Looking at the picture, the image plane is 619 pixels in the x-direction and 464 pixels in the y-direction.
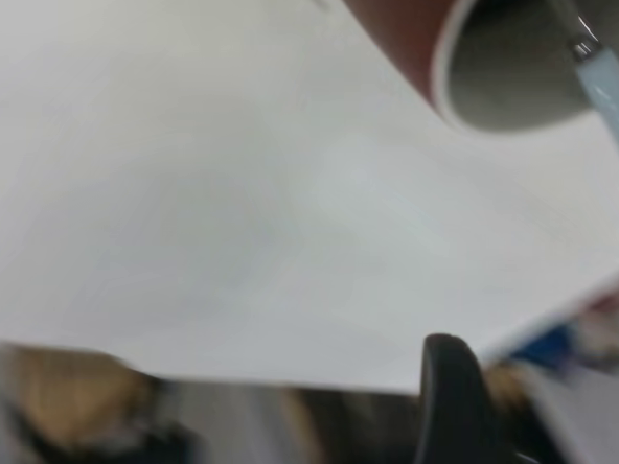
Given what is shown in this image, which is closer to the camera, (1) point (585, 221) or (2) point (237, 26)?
(2) point (237, 26)

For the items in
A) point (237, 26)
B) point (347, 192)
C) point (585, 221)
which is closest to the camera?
point (237, 26)

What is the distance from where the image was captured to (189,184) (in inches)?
11.58

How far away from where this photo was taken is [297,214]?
349 millimetres

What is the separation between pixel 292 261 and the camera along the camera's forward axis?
0.39 m

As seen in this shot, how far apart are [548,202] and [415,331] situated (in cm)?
19.5

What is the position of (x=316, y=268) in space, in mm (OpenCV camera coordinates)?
(4, 23, 413)

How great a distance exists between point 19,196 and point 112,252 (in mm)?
64

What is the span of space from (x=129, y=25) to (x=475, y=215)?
282 mm

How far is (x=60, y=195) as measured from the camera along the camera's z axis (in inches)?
10.67

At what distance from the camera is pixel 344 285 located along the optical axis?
45.1cm

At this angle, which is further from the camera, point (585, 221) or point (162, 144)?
point (585, 221)

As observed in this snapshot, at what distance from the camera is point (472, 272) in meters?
0.52

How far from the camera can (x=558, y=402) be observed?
153.9 centimetres

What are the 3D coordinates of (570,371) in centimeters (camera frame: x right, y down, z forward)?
(62.1, 33.3, 152.8)

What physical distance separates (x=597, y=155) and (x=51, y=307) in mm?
342

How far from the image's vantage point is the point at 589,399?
149.2cm

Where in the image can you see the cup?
[405,21]
